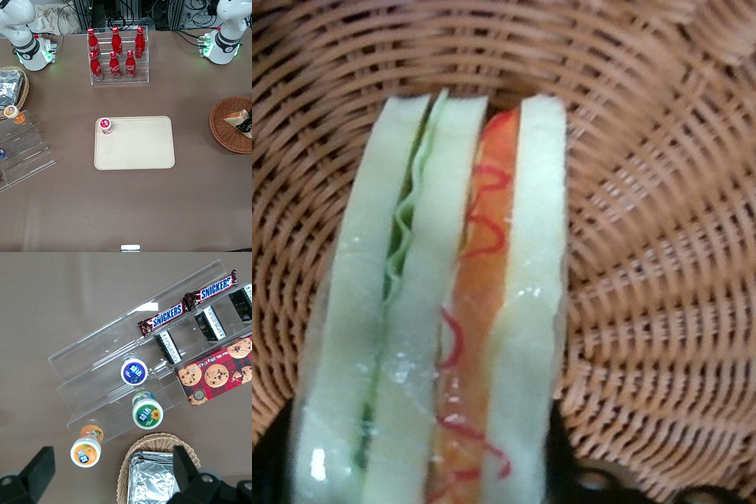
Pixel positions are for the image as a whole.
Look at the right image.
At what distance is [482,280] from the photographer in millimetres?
128

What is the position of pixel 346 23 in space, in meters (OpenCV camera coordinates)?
(-0.043, -0.063, 0.164)

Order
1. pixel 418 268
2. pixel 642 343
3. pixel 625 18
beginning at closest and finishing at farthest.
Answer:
pixel 418 268
pixel 625 18
pixel 642 343

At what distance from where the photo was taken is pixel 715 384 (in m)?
0.198

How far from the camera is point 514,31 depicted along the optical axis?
0.160 meters

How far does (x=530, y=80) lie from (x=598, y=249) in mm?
53

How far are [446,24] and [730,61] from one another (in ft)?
0.241

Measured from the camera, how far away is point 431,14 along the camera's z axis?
0.524ft

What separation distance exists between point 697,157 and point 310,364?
114 millimetres

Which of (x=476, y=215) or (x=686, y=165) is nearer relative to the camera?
(x=476, y=215)

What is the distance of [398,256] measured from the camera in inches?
5.18

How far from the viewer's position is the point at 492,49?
16.2 cm

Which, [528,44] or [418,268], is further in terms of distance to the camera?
[528,44]

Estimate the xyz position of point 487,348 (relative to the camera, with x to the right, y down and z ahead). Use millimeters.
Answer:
(-3, 19, 121)

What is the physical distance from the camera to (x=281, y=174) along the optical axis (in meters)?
0.179

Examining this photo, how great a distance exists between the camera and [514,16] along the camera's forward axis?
159 millimetres
